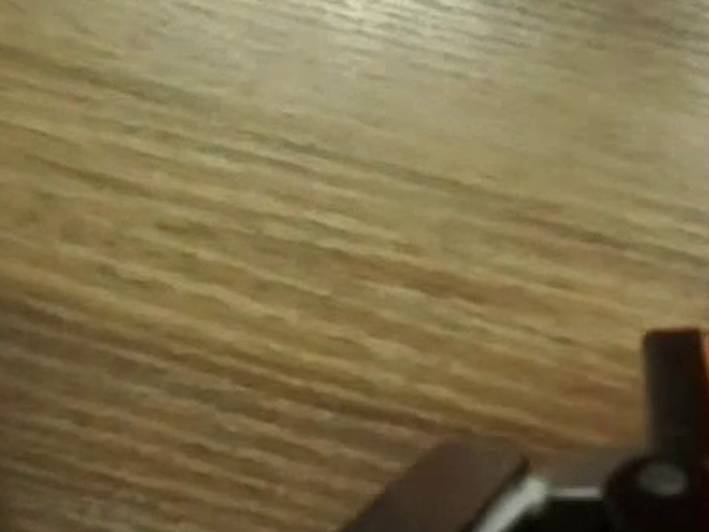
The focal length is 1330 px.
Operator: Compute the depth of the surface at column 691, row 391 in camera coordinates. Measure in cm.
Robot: 14.4 centimeters
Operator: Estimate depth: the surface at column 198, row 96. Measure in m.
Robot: 0.270 meters
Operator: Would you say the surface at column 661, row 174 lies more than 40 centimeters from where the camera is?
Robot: no
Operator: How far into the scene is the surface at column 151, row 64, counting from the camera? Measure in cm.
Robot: 27.1 centimeters
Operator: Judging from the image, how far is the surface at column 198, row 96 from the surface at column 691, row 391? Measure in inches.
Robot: 5.9 inches
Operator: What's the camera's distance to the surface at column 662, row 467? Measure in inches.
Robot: 4.9 inches
